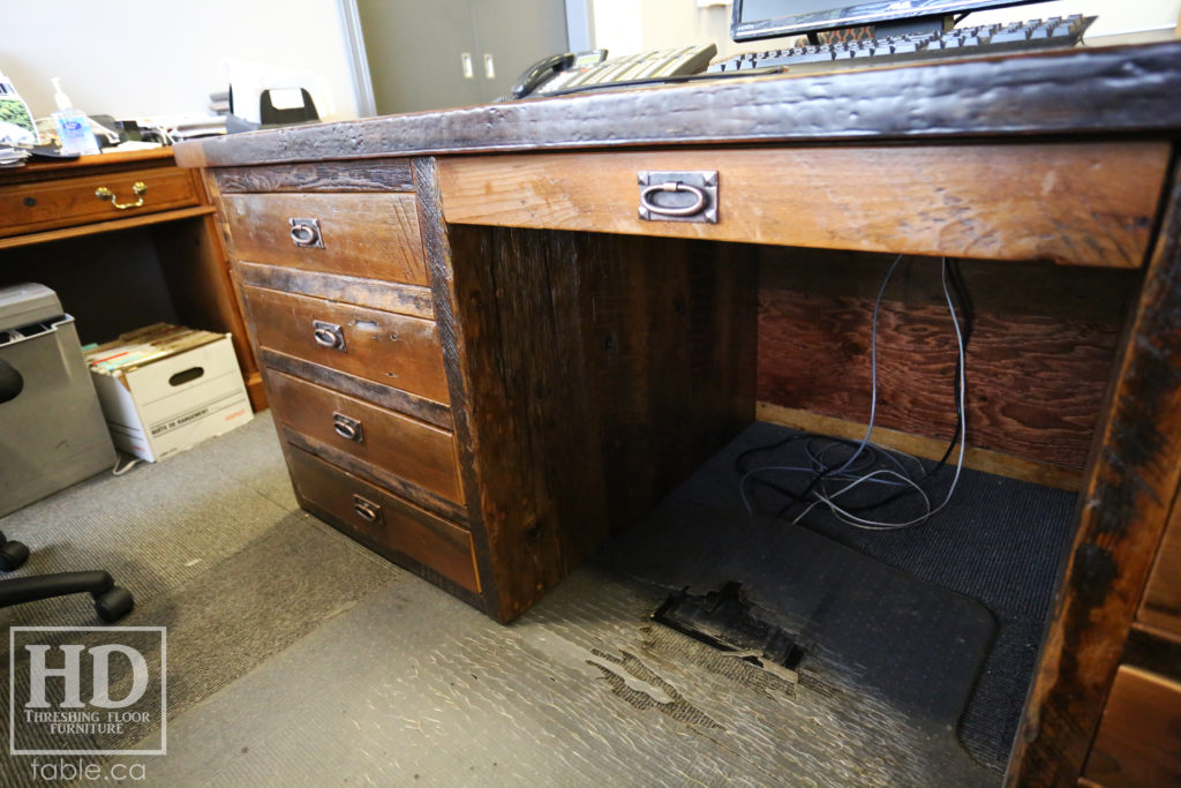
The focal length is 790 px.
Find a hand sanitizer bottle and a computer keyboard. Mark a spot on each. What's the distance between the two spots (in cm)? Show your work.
Hand sanitizer bottle: at (72, 125), depth ≈ 169.9 cm
Computer keyboard: at (917, 46), depth ≈ 89.8 cm
Offset in the image plane ≈ 149.7 cm
Depth offset = 169.9 - 89.8 = 80.1 cm
Distance = √(offset in the image plane² + depth offset²) = √(149.7² + 80.1²) = 169.8 cm
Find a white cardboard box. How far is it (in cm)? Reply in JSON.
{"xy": [167, 389], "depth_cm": 182.0}
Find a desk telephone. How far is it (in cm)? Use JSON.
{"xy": [608, 69], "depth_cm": 97.3}
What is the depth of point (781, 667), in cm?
112.6
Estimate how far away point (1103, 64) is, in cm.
57.4
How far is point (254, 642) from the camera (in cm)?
123.3
